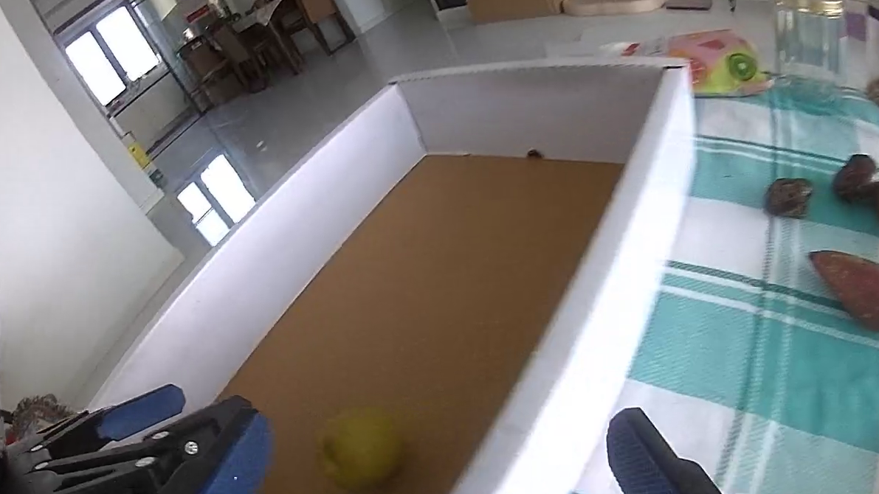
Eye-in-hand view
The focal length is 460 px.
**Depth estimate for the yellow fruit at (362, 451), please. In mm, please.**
237 millimetres

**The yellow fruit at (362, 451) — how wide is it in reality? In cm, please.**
4.8 centimetres

